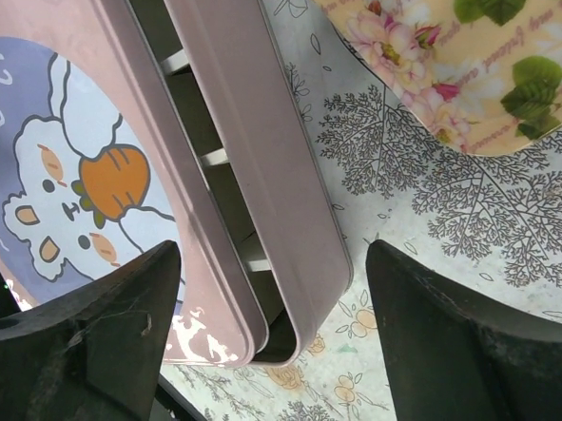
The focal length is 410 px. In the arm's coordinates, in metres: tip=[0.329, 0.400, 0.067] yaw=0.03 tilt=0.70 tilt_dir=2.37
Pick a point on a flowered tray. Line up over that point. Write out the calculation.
Flowered tray: pixel (501, 45)
Spot straight below the gripper: (281, 240)
Gap right in the image ~ 0.059 m
Gap up in the image ~ 0.068 m
Image right, in the arm's axes = (cos(yaw), sin(yaw)) = (cos(0.03), sin(0.03)) = (1.000, 0.030)
Image up, in the arm's axes = (-sin(yaw), cos(yaw)) = (-0.030, 1.000)
Move = gap right * image right + gap up * image up = 0.059 * (1.000, 0.030) + 0.068 * (-0.030, 1.000) = (0.057, 0.070) m
New position = tip + move = (0.329, 0.400) + (0.057, 0.070) = (0.386, 0.470) m
Distance to move = sqrt(0.057**2 + 0.070**2) = 0.090 m
Lined up already (within 0.02 m)? 0.090 >= 0.02, so no
